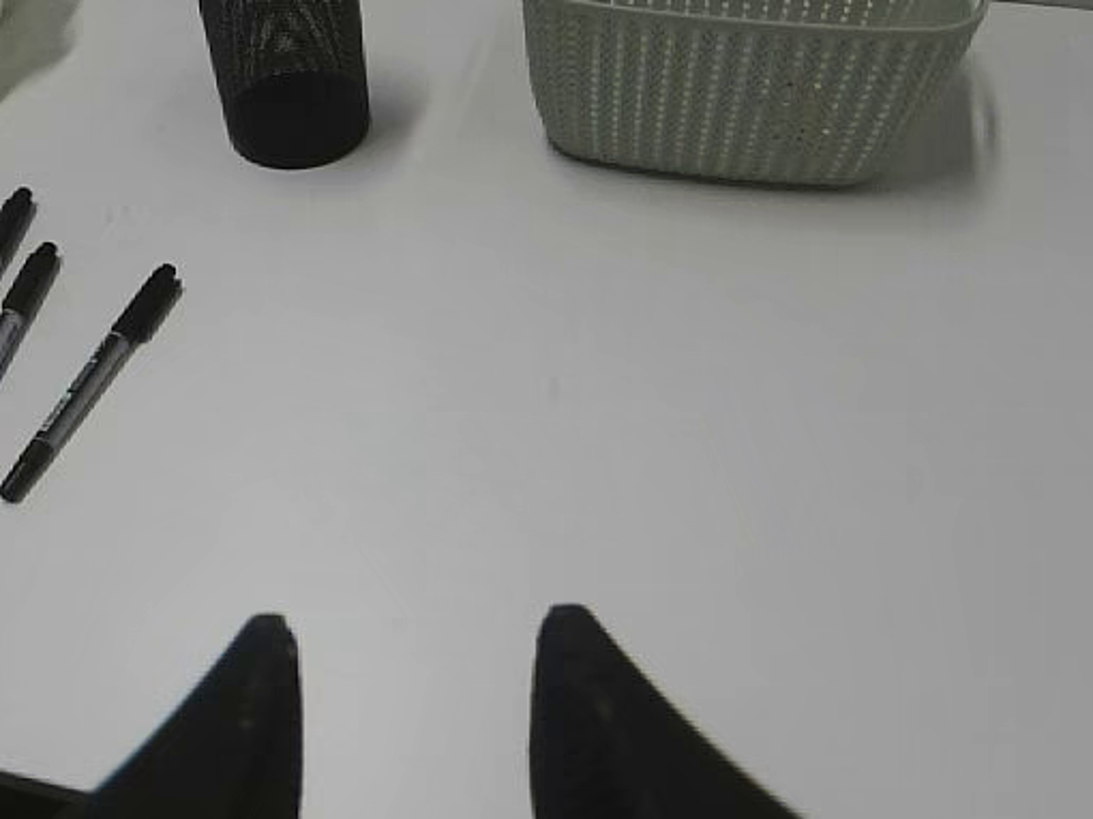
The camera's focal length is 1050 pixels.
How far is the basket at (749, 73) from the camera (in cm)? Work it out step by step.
Physical span: about 17.2 cm
Edges: (534, 94), (939, 94)
Span in the image = 939 - 534 = 405 px
Distance from the camera = focal length * physical span / span in the image = 1050 * 17.2 / 405 = 44.6 cm
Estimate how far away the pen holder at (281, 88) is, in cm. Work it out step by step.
Physical span: about 7.1 cm
Edges: (217, 87), (364, 75)
Span in the image = sqrt((364 - 217)^2 + (87 - 75)^2) = 147 px
Distance from the camera = focal length * physical span / span in the image = 1050 * 7.1 / 147 = 50.7 cm
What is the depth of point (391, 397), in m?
0.432
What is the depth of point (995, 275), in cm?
45.2
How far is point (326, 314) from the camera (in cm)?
46.3
